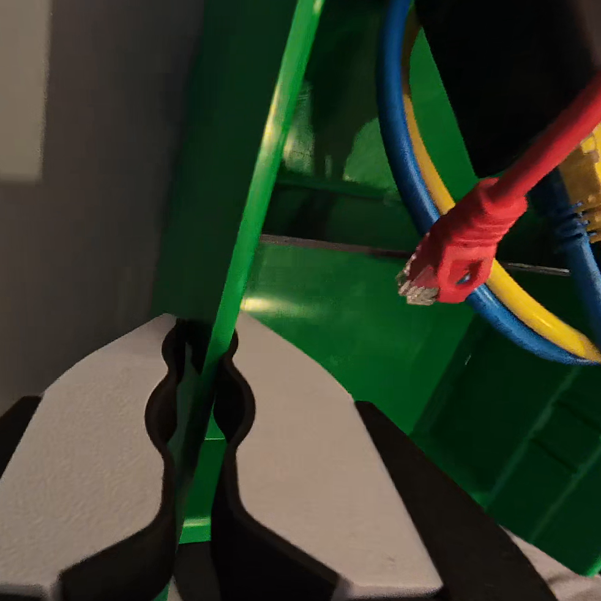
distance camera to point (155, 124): 6.8 in.
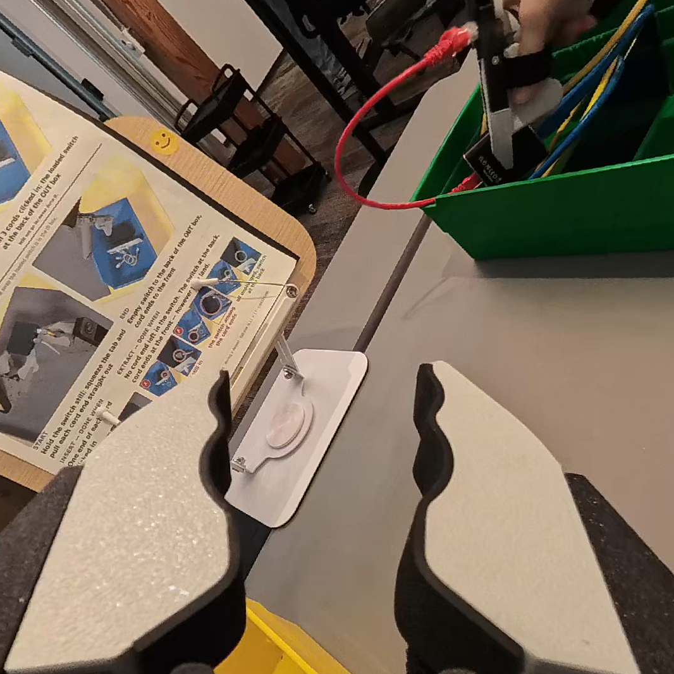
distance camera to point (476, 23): 17.4 in.
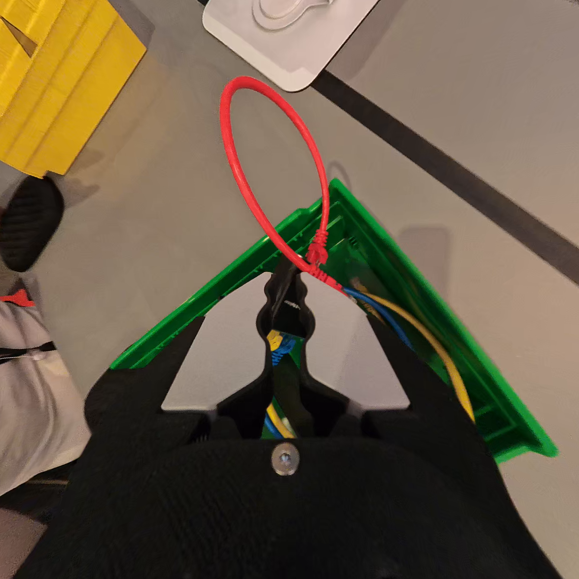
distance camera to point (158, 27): 15.3 in.
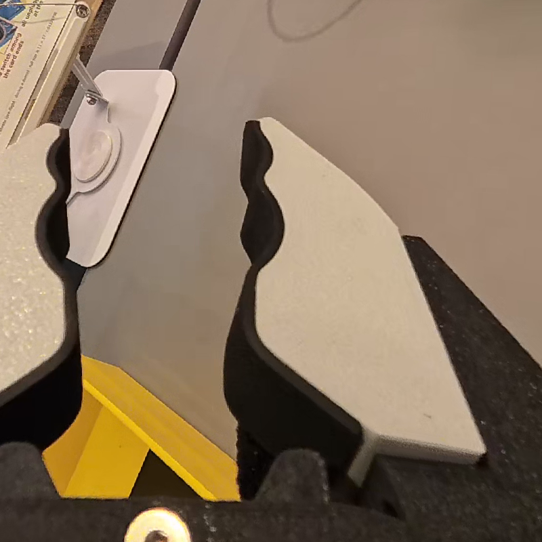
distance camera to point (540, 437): 3.0 in.
